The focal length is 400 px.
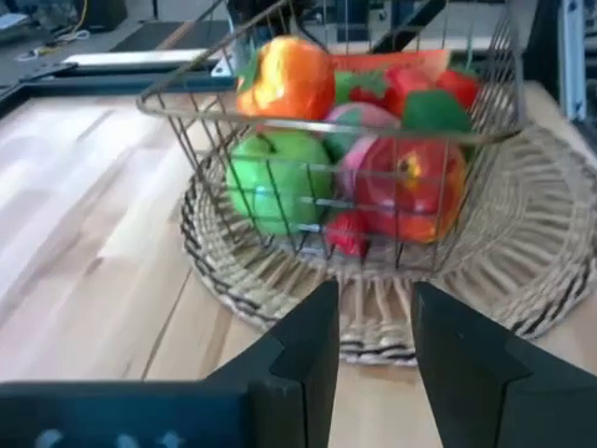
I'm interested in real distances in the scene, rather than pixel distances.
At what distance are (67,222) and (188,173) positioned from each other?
0.116 meters

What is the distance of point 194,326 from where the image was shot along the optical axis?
11.01 inches

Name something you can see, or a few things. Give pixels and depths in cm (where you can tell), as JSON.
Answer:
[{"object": "basket", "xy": [188, 105]}, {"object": "red apple", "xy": [417, 187], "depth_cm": 23.9}, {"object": "green apple", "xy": [280, 187], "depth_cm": 27.4}]

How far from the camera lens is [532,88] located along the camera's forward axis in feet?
1.592

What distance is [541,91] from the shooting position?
0.477m

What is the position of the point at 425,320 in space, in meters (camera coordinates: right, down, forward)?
(0.029, 0.022, 0.087)

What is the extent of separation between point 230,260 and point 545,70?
0.459m

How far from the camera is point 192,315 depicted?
0.287 metres

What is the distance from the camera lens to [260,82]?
0.903 feet

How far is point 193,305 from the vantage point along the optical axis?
0.962ft

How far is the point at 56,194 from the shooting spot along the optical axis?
1.385ft

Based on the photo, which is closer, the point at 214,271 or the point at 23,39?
the point at 214,271

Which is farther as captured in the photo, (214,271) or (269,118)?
(214,271)

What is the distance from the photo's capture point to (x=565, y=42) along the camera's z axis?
1.427 feet

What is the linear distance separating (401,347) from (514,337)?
0.602ft

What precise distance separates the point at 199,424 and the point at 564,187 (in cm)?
38.0

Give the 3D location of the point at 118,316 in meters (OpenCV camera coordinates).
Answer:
(-0.125, 0.065, 0.295)

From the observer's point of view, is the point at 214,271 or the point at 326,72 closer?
the point at 326,72
